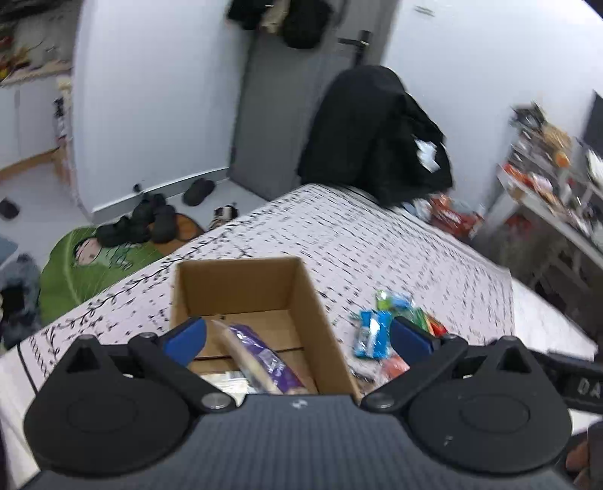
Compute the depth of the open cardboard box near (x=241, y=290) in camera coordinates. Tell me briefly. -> Maybe 35.7 centimetres.
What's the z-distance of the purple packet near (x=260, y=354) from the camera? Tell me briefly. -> I'd estimate 28.6 centimetres.
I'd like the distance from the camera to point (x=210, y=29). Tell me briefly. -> Its depth is about 103.1 centimetres.
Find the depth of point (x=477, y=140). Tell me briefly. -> Looks like 88.6 centimetres.
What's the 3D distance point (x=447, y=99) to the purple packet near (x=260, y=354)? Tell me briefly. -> Somewhere around 114.2 centimetres.
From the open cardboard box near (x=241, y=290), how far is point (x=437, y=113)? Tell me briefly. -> 106.8 centimetres
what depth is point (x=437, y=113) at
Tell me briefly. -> Its depth is about 94.7 centimetres.
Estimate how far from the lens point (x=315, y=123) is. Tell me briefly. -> 83.8 centimetres.
